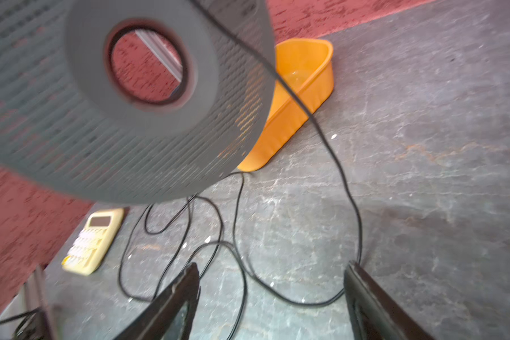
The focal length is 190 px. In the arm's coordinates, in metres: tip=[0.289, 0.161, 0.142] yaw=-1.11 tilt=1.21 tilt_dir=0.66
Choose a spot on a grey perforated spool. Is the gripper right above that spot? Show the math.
Grey perforated spool: pixel (102, 146)
Spot straight below the gripper: (331, 303)
Offset right in the picture: about -0.091 m
Offset up in the picture: about 0.071 m
Picture right, in the arm's axes = (cos(yaw), sin(yaw)) = (cos(-1.11), sin(-1.11)) = (0.445, -0.896)
Picture up, in the arm's axes = (-sin(yaw), cos(yaw)) = (0.896, 0.445)
Move = offset right * picture right + offset up * picture up = -0.091 * (0.445, -0.896) + 0.071 * (0.896, 0.445) = (0.023, 0.113) m
New position = tip + move = (0.289, 0.161) + (0.023, 0.113) = (0.312, 0.274) m
Length of the move = sqrt(0.023^2 + 0.113^2) = 0.115 m
Lined up (within 0.02 m)? 0.115 >= 0.02, so no
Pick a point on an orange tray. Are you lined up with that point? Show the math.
Orange tray: pixel (303, 55)
Spot straight below the gripper: (331, 303)
Offset right in the picture: about 0.040 m (measured in the arm's xy plane; from this camera angle, the point appears left of the landing spot)
Offset up in the picture: about 0.357 m
Picture right, in the arm's axes = (cos(yaw), sin(yaw)) = (cos(-1.11), sin(-1.11)) = (0.445, -0.896)
Picture up, in the arm's axes = (-sin(yaw), cos(yaw)) = (0.896, 0.445)
Move = offset right * picture right + offset up * picture up = 0.040 * (0.445, -0.896) + 0.357 * (0.896, 0.445) = (0.338, 0.123) m
New position = tip + move = (0.289, 0.161) + (0.338, 0.123) = (0.627, 0.284) m
Length of the move = sqrt(0.338^2 + 0.123^2) = 0.360 m
Lined up (within 0.02 m)? 0.360 >= 0.02, so no
